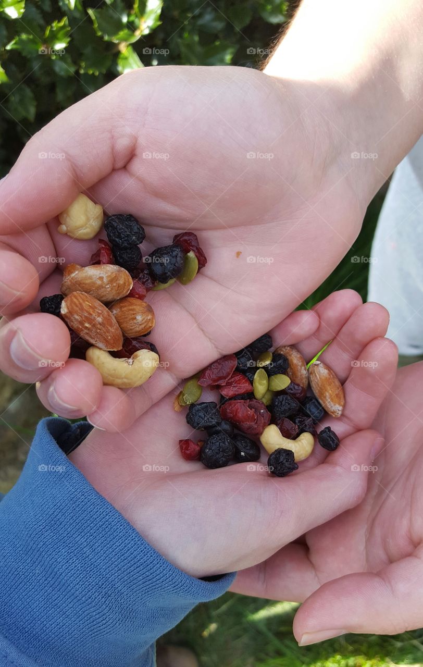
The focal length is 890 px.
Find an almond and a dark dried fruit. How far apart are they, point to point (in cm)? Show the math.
Almond: at (97, 281), depth ≈ 29.3 cm
Dark dried fruit: at (247, 416), depth ≈ 31.4 cm
Gap across the image ≈ 6.8 cm
Depth gap = 31.4 − 29.3 = 2.1 cm
Straight-line distance = √(gap across the image² + depth gap²) = √(6.8² + 2.1²) = 7.1 cm
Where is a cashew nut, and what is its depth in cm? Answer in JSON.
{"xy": [123, 367], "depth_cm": 28.7}
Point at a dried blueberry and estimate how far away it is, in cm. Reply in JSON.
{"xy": [124, 231], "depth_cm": 29.9}
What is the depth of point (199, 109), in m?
0.293
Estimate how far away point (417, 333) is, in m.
0.401
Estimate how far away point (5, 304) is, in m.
0.267
